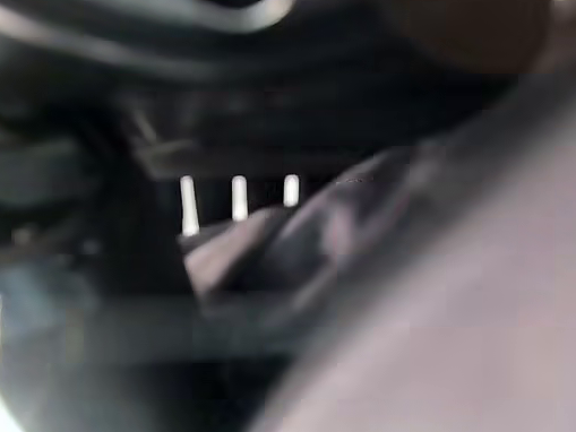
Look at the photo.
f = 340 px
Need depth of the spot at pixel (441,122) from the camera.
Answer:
About 75 mm
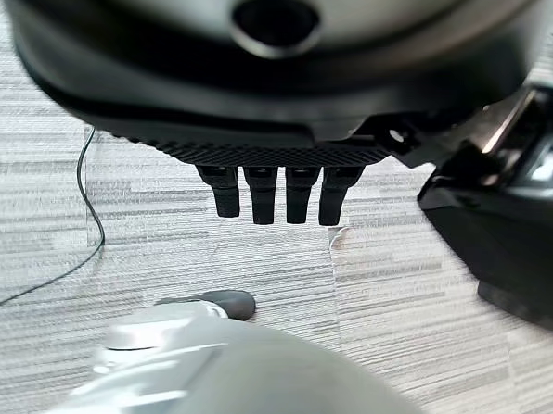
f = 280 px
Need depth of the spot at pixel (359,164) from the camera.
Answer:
About 88 mm
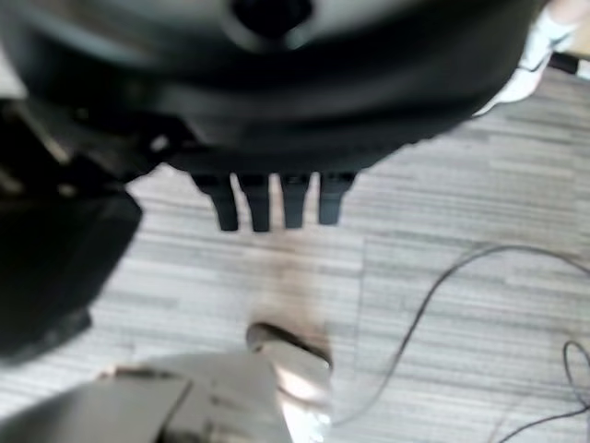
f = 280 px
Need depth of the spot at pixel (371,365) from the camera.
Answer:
About 536 mm
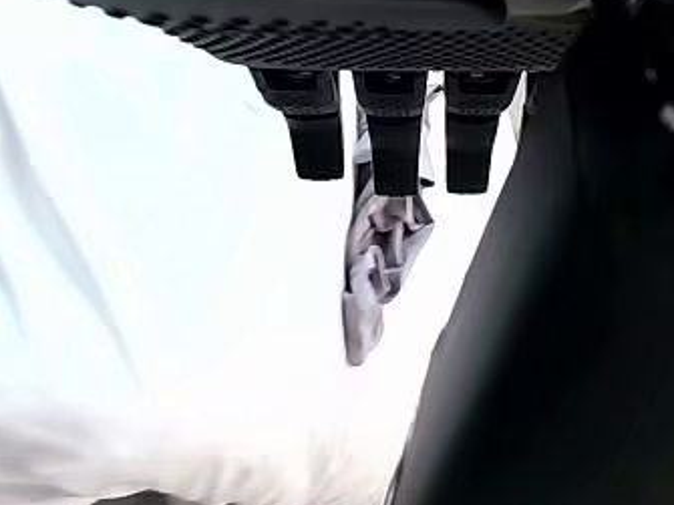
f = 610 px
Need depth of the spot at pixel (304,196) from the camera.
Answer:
About 429 mm
